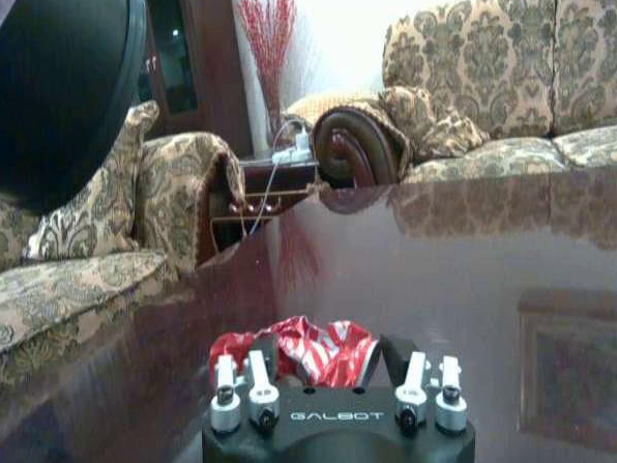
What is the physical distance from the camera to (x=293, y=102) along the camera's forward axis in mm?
2437

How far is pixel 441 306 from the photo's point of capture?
300 millimetres

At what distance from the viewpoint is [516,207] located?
0.52m

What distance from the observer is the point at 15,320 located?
0.66m

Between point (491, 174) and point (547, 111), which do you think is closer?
point (491, 174)

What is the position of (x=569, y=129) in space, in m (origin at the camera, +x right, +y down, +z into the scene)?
(1.084, -0.316, 1.390)

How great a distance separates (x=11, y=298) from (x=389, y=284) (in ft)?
2.74

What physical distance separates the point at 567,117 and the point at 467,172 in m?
0.64

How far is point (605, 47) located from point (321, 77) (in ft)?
4.83

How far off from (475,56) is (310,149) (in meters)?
0.83

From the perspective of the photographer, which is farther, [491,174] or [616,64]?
[616,64]

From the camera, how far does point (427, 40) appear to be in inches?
65.27

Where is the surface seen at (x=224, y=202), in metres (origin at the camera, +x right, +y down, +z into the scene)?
(-0.287, -0.073, 1.143)

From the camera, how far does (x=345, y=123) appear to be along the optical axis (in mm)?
1318

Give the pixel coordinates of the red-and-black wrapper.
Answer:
(303, 349)

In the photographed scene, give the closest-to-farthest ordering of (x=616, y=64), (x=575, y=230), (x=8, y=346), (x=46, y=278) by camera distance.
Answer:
(x=575, y=230), (x=8, y=346), (x=46, y=278), (x=616, y=64)

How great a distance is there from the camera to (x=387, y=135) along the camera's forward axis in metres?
1.29

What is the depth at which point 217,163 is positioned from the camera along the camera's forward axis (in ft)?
3.53
